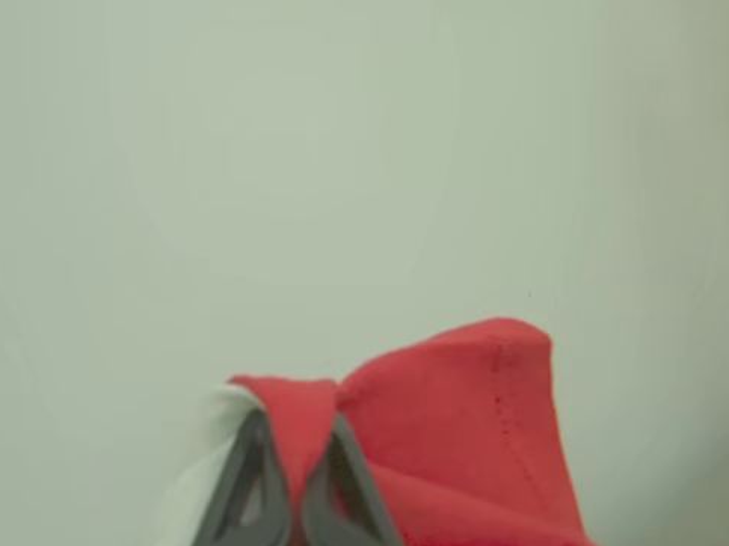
Prompt: distance from camera to pixel (462, 201) (millimetres)? A rough figure will do.
Response: 974 millimeters.

Prompt: is pixel (438, 68) closer than 2000 millimeters to the camera
(Y/N)
Response: Y.

Prompt: is pixel (375, 39) nearer to camera compared to pixel (630, 466)
(Y/N)
Response: Y.

Prompt: What is the distance between the camera and pixel (17, 281) (millimetres)? A rough figure will do.
Response: 659 millimeters.

Prompt: Which is at less depth: pixel (281, 103) or pixel (553, 257)?
Response: Pixel (281, 103).

